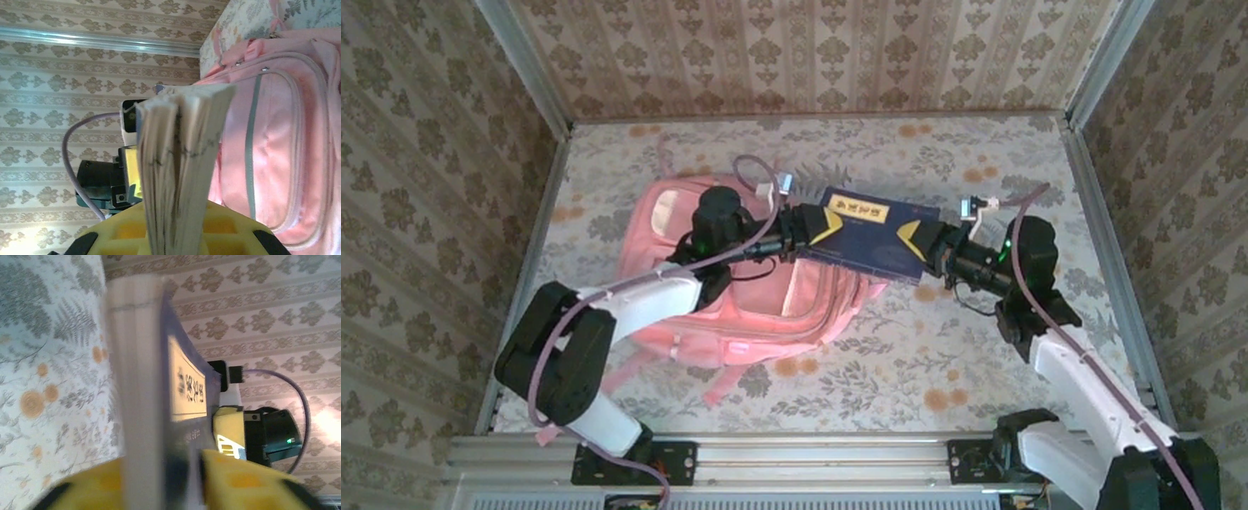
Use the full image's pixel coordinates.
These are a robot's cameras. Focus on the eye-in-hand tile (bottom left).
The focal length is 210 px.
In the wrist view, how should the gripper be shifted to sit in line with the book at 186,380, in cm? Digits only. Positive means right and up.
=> (+0.5, +2.7)
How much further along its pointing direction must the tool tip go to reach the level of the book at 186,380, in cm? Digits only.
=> 2.7
